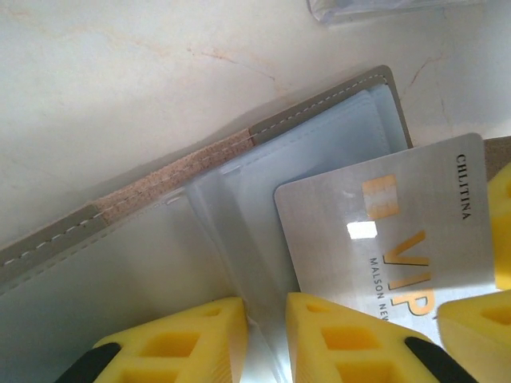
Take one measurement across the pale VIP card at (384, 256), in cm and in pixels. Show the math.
True size: about 5.4 cm
Opposite edges: (299, 280), (490, 227)
Size in the image = sqrt((490 - 299)^2 + (280 - 227)^2) = 198 px
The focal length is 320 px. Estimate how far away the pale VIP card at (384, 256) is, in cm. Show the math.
Distance = focal length * true size / size in the image = 320 * 5.4 / 198 = 8.7 cm
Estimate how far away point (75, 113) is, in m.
0.070
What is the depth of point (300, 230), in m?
0.090
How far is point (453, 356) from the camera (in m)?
0.072
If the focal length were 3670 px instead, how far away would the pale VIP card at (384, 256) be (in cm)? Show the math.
Distance = focal length * true size / size in the image = 3670 * 5.4 / 198 = 100.1 cm
